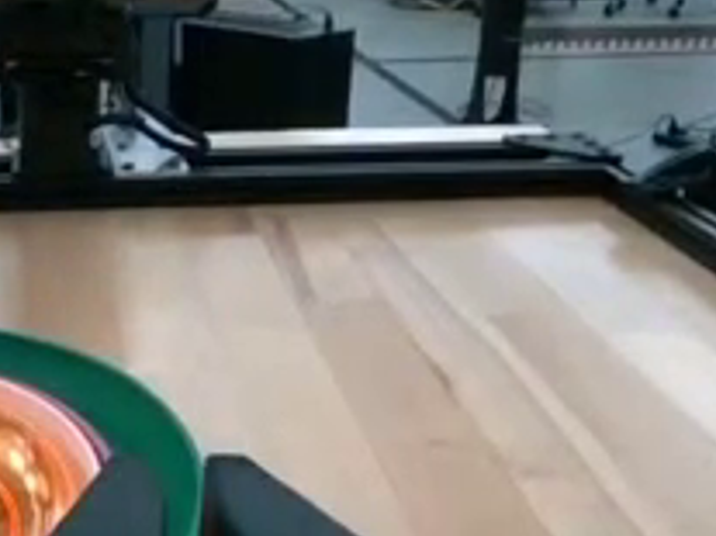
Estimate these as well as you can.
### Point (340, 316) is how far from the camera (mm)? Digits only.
591

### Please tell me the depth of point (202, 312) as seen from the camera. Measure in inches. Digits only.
23.0

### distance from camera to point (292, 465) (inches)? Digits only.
17.6

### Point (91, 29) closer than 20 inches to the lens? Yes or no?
no

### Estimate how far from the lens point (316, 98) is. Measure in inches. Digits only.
109.0

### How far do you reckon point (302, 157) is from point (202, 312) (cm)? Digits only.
24.4

